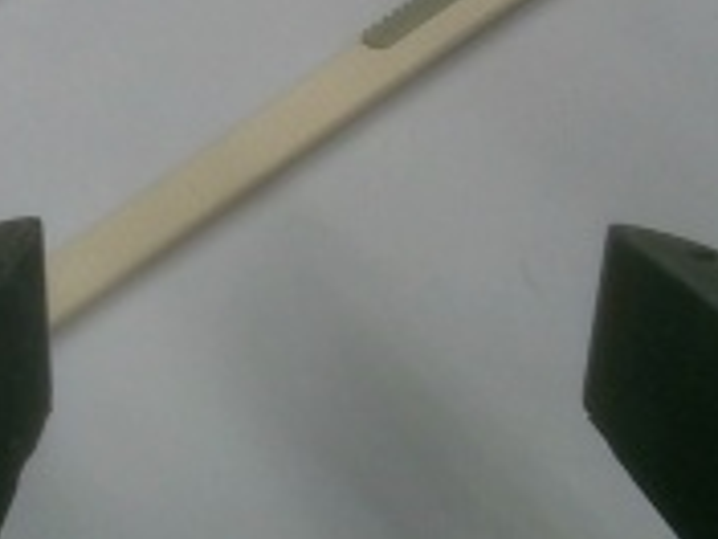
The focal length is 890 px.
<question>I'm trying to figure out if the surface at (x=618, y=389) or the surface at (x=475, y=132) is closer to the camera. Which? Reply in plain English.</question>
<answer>Checking the surface at (x=618, y=389) against the surface at (x=475, y=132), the one with less depth is the surface at (x=618, y=389).</answer>
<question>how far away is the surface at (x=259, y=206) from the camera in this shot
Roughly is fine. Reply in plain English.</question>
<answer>As far as I can tell, the surface at (x=259, y=206) is 6 in from the camera.</answer>
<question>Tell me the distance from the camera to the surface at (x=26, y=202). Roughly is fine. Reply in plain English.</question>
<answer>The surface at (x=26, y=202) has a depth from the camera of 6 in.</answer>
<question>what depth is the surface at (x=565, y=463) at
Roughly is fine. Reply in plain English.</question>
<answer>Along the camera's viewing axis, the surface at (x=565, y=463) is 6 in out.</answer>
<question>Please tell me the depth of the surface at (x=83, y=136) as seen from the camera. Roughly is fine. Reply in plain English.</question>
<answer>The surface at (x=83, y=136) is at a depth of 6 in.</answer>
